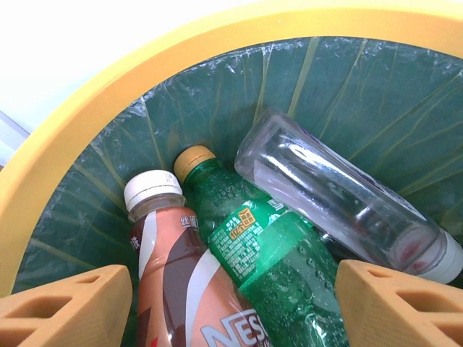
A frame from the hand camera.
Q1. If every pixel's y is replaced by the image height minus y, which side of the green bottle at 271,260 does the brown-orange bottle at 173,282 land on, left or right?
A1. Left

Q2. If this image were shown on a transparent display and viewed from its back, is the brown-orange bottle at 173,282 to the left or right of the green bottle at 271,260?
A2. Right

